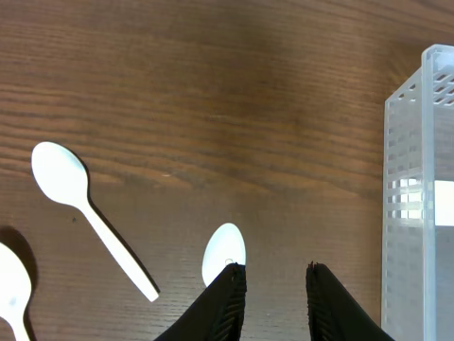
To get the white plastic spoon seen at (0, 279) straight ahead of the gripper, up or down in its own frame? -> down
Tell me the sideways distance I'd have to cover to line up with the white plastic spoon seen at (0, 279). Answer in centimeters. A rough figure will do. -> left 22 cm
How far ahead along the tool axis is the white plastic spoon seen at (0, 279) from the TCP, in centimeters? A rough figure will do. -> 11 cm
